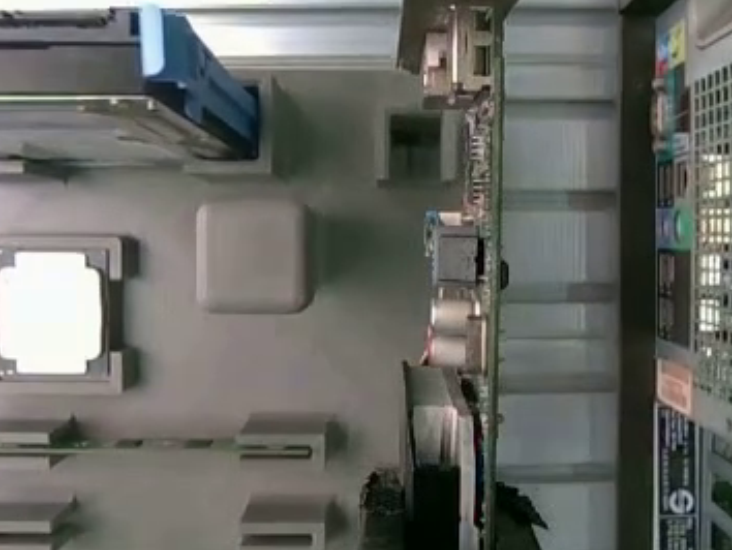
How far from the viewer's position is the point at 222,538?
1.160ft

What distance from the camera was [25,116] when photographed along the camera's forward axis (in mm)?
217

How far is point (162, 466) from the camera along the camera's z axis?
354 millimetres

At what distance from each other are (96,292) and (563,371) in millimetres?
200

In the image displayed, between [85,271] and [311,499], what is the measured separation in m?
0.134

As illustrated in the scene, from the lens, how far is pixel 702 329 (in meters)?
0.284

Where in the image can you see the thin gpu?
(464, 383)

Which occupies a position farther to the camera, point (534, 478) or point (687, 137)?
point (534, 478)

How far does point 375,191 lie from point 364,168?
1.1cm

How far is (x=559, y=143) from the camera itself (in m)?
0.349

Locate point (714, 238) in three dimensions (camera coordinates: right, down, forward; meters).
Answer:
(0.119, -0.012, 0.273)

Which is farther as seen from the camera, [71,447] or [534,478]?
[534,478]

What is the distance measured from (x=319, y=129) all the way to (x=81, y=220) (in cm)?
10.8

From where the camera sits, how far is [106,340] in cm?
34.1

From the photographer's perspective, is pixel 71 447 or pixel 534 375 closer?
pixel 71 447

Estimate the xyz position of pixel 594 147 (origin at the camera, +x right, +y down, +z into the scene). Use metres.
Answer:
(0.099, -0.055, 0.348)

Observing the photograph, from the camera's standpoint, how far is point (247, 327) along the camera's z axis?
352mm

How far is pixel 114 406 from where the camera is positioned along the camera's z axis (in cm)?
35.4
